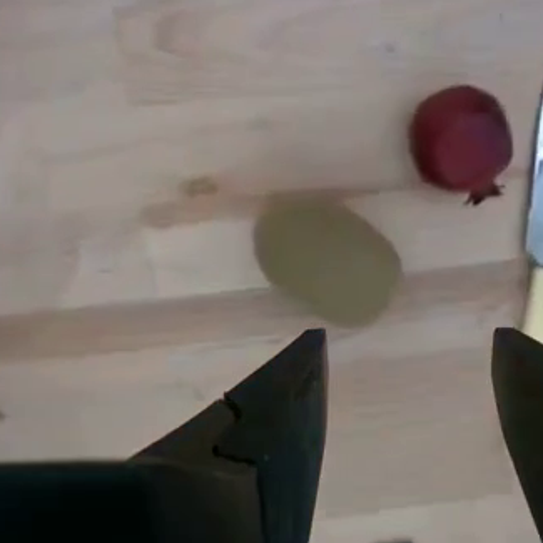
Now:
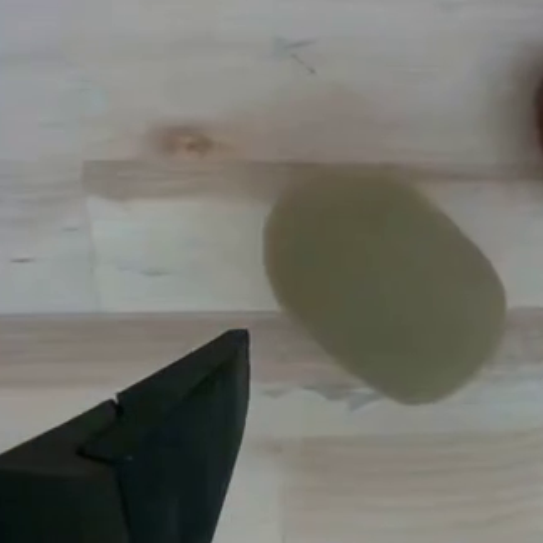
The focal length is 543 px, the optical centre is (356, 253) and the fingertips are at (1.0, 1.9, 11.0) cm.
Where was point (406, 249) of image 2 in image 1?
[339, 239]
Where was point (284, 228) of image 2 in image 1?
[266, 233]
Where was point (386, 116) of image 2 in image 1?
[319, 158]
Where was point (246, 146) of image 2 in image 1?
[238, 187]
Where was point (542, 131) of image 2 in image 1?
[413, 155]
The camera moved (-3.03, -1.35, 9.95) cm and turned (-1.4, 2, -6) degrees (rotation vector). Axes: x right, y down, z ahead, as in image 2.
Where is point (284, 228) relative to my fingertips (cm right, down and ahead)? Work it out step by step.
In image 1: (266, 233)
Lens distortion: small
Corrected for the turn = (266, 233) rotated by (1.4, -2, 6) degrees = (250, 209)
Parallax in x = 250 - 284 = -34 px
Pixels from centre = 250 - 356 = -106 px
Depth = (focal length · move right - pixels from centre · move ahead) / parallax = (543 · (-3.03) - (-106) · 9.95) / (-34) = (-1645.29 - (-1054.7)) / (-34) = -590.59 / (-34) = 17.4 cm
Right of the camera = (x - centre x) · depth / focal length = (284 - 356) · 17.4 / 543 = -2.3 cm
Down from the camera = (y - centre y) · depth / focal length = (228 - 253) · 17.4 / 543 = -0.8 cm
From the fingertips = (right, down, depth) - fingertips = (-2.3, -0.8, 17.4) - (1.0, 1.9, 11.0) = (-3.3, -2.7, 6.4) cm
Between the fingers? no
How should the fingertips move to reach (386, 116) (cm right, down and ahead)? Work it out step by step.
In image 1: (319, 158)
Lens distortion: small
Corrected for the turn = (319, 158) rotated by (1.4, -2, 6) degrees = (311, 140)
Parallax in x = 311 - 386 = -75 px
Pixels from centre = 311 - 356 = -45 px
Depth = (focal length · move right - pixels from centre · move ahead) / parallax = (543 · (-3.03) - (-45) · 9.95) / (-75) = (-1645.29 - (-447.75)) / (-75) = -1197.54 / (-75) = 16.0 cm
Right of the camera = (x - centre x) · depth / focal length = (386 - 356) · 16.0 / 543 = 0.9 cm
Down from the camera = (y - centre y) · depth / focal length = (116 - 253) · 16.0 / 543 = -4.0 cm
From the fingertips = (right, down, depth) - fingertips = (0.9, -4.0, 16.0) - (1.0, 1.9, 11.0) = (-0.1, -5.9, 5.0) cm
Between the fingers? no
